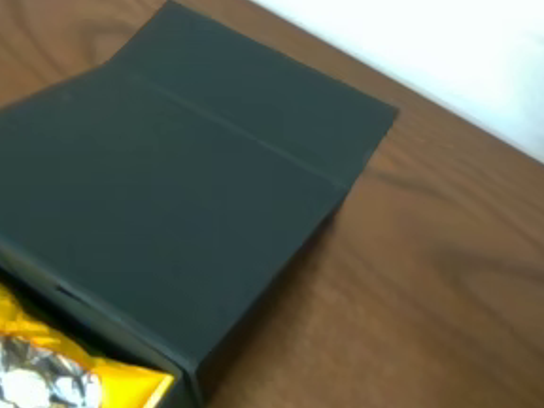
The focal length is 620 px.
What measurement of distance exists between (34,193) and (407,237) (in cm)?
22.4

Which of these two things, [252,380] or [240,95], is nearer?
[252,380]

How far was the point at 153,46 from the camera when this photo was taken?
462 millimetres

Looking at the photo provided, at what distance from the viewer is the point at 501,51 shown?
421mm

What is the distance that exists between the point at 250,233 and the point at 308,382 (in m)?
0.091

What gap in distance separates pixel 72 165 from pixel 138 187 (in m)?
0.040

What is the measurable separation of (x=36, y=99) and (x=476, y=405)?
12.81 inches

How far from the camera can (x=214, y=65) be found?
1.488ft

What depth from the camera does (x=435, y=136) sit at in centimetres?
43.0

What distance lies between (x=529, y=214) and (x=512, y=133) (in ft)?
0.265

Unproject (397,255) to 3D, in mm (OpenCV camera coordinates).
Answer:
(79, 33, 385)

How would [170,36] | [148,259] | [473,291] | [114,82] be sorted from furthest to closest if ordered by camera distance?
[170,36], [114,82], [473,291], [148,259]

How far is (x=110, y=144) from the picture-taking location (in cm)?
37.5

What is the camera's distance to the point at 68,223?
314 mm

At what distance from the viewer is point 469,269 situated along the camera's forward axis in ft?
1.252

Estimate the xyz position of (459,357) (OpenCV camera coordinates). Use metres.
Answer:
(0.109, 0.090, 0.354)

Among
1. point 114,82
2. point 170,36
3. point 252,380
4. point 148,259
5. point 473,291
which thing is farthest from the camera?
point 170,36

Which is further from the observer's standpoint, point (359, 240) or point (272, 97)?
point (272, 97)

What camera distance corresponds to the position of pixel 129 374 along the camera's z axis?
28.3cm

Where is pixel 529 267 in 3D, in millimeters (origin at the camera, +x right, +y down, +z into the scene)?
(162, 40, 383)

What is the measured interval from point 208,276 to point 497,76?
10.27 inches

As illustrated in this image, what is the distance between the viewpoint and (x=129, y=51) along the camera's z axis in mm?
459

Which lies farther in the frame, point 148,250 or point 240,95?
point 240,95
